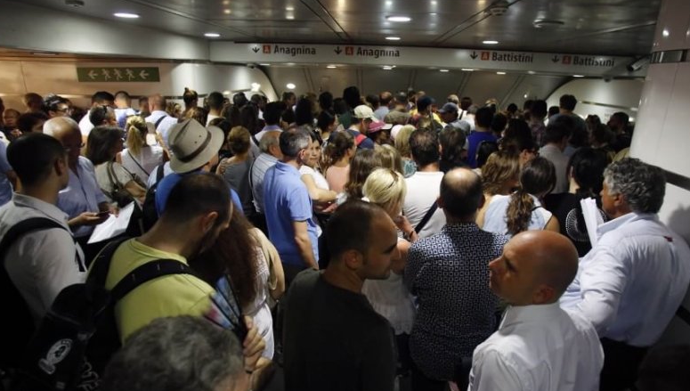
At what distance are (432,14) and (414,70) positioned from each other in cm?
917

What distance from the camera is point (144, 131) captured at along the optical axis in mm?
4459

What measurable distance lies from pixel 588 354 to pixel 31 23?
5893mm

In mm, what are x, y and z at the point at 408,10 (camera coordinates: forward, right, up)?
(4175, 707, 2056)

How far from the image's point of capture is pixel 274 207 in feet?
10.1

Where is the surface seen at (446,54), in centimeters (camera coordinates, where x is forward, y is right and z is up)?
(887, 241, 333)

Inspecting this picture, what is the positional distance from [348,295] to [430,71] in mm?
13282

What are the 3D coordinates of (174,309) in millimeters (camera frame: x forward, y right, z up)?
(1309, -565, -377)

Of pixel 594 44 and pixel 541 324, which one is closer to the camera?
pixel 541 324

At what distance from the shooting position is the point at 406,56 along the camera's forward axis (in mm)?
9028

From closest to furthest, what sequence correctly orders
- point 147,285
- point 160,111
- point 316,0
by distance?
point 147,285 → point 316,0 → point 160,111

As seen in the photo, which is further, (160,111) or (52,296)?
(160,111)

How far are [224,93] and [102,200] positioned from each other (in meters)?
7.79

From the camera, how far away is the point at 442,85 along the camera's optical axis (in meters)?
14.3

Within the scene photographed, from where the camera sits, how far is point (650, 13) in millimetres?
3656

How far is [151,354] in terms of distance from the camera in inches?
31.9

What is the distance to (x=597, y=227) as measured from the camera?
7.47ft

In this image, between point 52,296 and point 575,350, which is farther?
point 52,296

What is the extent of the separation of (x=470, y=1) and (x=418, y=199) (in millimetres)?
2064

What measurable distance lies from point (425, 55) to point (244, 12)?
17.7 feet

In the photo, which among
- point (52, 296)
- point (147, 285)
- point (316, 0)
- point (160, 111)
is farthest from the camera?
point (160, 111)

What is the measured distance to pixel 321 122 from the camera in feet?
17.8

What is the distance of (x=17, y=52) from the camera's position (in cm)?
813
